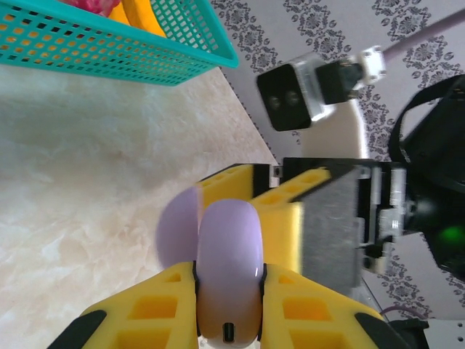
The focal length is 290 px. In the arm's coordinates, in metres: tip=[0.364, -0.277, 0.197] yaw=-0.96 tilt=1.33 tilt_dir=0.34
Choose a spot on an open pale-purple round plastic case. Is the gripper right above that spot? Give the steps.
Open pale-purple round plastic case: at (229, 248)
Where the gripper would land: below the picture
Error right in the picture ≈ -0.015 m
Error up in the picture ≈ 0.002 m
Picture right, in the arm's axes = (cos(yaw), sin(yaw)) = (cos(-0.96), sin(-0.96)) = (0.574, -0.819)
Picture up, in the arm's axes = (-sin(yaw), cos(yaw)) = (0.819, 0.574)
Move = error right * picture right + error up * picture up = -0.015 * (0.574, -0.819) + 0.002 * (0.819, 0.574) = (-0.007, 0.013) m
Goal = tip + move = (0.364, -0.277) + (-0.007, 0.013) = (0.357, -0.264) m
Length of the move = sqrt((-0.007)^2 + 0.013^2) = 0.015 m
Lined up (within 0.02 m)? 0.015 < 0.02, so yes
